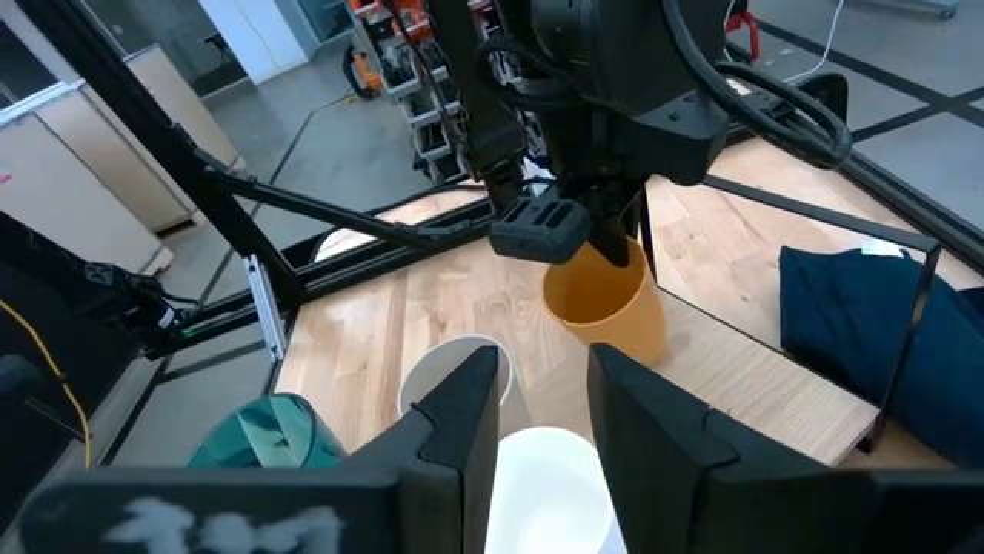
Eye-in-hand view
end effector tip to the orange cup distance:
11 in.
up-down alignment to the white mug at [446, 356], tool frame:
5 in down.
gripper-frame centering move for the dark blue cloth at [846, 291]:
10 in right / 3 in down.
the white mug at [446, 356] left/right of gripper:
Left.
